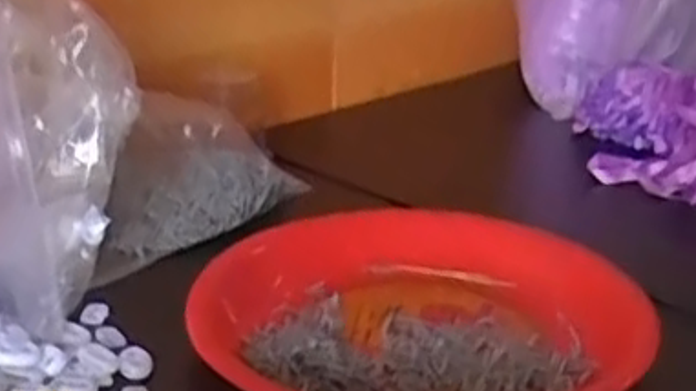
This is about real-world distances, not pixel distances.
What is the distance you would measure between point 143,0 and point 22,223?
28.28 inches

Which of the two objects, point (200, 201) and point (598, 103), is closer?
point (200, 201)

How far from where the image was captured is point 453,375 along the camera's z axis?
0.509 metres

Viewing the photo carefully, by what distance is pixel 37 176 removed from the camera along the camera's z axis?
1.700ft

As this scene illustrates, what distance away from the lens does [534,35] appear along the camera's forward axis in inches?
36.33

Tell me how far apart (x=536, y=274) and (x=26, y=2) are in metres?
0.305

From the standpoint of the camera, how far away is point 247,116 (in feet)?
2.731

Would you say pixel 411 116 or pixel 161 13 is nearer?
pixel 411 116

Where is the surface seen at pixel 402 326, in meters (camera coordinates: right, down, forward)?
(0.028, 0.067, 0.547)

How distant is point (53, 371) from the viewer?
506 millimetres

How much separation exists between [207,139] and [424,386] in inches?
10.48

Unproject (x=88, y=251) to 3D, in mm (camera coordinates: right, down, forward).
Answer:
(-137, 30, 575)

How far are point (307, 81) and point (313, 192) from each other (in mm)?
418

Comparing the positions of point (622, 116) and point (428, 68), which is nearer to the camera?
point (622, 116)

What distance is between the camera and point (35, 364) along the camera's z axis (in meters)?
0.506

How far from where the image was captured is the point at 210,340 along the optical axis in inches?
19.55

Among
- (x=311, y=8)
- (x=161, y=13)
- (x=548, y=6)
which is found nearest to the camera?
(x=548, y=6)

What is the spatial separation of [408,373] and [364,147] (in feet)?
1.297

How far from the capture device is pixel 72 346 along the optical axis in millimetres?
524

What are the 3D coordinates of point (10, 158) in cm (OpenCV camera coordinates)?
(-15.7, -1.7, 51.0)

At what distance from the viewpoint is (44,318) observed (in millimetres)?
526

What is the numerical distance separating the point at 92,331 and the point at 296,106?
0.639 m

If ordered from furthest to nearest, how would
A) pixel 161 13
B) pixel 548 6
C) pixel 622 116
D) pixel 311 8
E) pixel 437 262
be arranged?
pixel 161 13
pixel 311 8
pixel 548 6
pixel 622 116
pixel 437 262
